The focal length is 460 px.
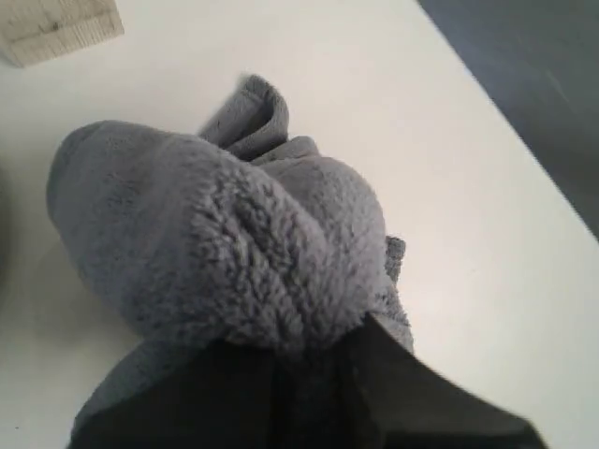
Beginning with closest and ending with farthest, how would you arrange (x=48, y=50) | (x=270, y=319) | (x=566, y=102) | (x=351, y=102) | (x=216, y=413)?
1. (x=216, y=413)
2. (x=270, y=319)
3. (x=48, y=50)
4. (x=351, y=102)
5. (x=566, y=102)

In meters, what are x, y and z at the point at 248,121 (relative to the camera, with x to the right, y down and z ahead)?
(-0.039, -0.067, 0.363)

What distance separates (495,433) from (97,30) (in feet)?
1.168

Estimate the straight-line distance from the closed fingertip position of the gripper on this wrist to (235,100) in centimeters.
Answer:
27.4

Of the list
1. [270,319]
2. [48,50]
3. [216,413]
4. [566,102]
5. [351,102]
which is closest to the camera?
[216,413]

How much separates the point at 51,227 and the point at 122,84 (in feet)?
0.378

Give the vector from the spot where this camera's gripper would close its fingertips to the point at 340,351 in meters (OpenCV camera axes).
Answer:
(0.006, -0.006, -0.034)

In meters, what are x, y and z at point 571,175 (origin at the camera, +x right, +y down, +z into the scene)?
(0.551, -0.062, 0.941)

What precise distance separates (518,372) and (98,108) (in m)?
0.391

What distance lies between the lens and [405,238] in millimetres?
380

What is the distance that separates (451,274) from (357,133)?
14.1 centimetres

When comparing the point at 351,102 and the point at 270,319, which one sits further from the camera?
the point at 351,102

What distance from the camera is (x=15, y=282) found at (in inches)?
12.28

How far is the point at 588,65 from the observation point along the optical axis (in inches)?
31.87

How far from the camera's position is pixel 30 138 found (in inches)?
12.87

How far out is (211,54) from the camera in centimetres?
36.6

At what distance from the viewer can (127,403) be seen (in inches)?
2.40

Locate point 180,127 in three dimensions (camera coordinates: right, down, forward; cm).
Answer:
(-9.0, -6.0, 35.2)

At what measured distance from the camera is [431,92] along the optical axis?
15.98 inches

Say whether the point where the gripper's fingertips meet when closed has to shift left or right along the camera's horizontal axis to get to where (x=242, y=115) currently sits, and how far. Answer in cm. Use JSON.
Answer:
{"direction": "left", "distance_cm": 4.5}

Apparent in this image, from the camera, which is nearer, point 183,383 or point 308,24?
point 183,383

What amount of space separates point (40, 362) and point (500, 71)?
0.880 metres

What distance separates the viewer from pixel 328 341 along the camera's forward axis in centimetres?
9.1

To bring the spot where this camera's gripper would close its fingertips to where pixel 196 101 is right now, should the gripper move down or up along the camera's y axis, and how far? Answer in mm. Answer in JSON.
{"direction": "up", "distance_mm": 114}

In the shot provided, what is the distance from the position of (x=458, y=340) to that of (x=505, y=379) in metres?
0.052

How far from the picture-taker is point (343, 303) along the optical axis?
0.094m

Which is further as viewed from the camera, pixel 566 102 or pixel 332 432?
pixel 566 102
